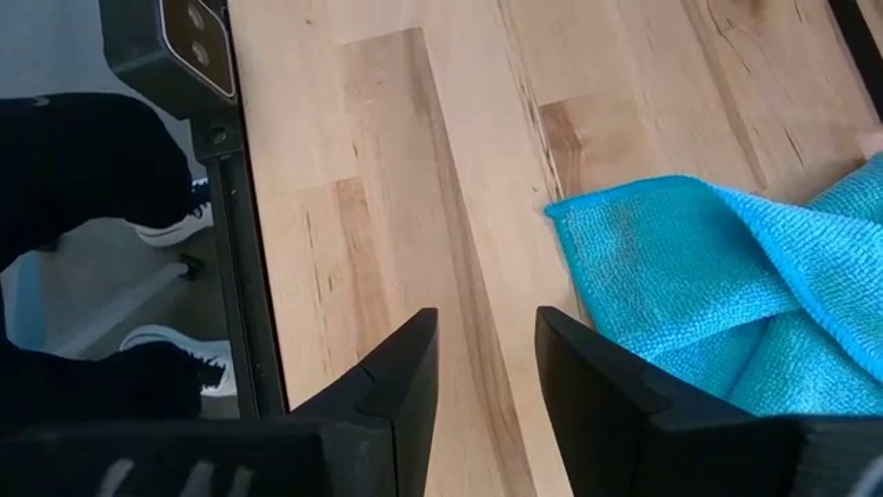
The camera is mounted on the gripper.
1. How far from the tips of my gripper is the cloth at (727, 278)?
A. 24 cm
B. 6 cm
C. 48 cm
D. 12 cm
D. 12 cm
